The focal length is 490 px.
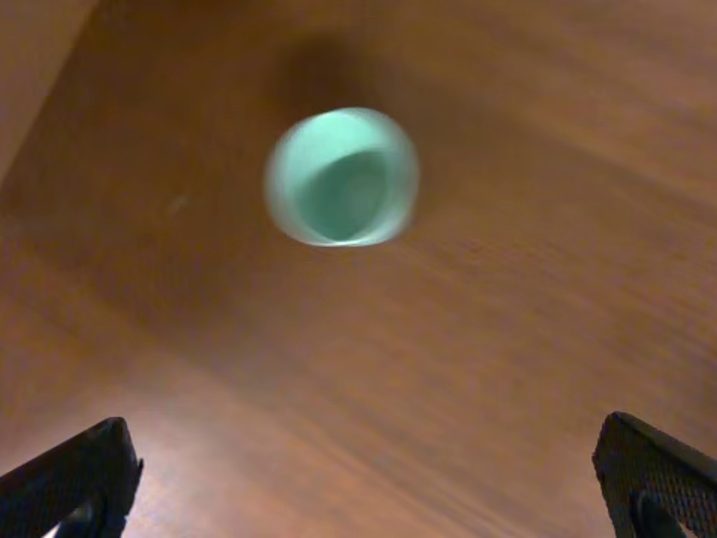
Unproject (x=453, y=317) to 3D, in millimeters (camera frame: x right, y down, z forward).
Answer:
(67, 34, 341)

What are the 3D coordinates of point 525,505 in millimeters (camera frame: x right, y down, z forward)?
(111, 158, 317)

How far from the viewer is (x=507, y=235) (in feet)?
1.112

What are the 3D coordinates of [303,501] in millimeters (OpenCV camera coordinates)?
(-39, 168, 350)

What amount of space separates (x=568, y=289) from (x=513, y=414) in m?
0.093

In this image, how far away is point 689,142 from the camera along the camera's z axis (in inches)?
12.51

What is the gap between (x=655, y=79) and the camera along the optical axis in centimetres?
32.7

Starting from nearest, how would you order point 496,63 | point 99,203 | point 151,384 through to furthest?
point 496,63
point 151,384
point 99,203

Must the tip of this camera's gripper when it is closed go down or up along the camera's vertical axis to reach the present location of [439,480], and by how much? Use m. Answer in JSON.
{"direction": "down", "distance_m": 0.112}

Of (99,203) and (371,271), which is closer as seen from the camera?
(371,271)

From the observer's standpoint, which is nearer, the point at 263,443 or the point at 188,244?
the point at 263,443

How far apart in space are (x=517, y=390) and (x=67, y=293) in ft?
1.213

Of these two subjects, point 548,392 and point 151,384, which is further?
point 151,384

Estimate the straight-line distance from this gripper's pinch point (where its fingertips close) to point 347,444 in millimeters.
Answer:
269

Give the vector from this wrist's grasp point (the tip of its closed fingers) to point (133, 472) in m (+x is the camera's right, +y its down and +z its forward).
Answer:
(-0.046, 0.007, 0.002)

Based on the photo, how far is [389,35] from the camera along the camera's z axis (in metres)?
0.374

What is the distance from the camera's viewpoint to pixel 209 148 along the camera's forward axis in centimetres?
39.8

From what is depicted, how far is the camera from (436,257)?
0.348 metres

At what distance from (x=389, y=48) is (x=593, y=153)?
17.1 cm

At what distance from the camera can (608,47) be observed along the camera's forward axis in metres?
0.336

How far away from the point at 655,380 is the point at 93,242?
0.440 m

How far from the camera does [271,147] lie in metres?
0.387

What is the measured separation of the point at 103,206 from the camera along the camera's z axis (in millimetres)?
415

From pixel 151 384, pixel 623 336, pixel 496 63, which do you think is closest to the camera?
pixel 623 336

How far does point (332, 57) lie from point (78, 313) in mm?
297

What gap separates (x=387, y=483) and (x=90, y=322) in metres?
0.273

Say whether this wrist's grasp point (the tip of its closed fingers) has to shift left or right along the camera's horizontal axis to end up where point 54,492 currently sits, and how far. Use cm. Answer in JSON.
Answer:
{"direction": "left", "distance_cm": 4.7}
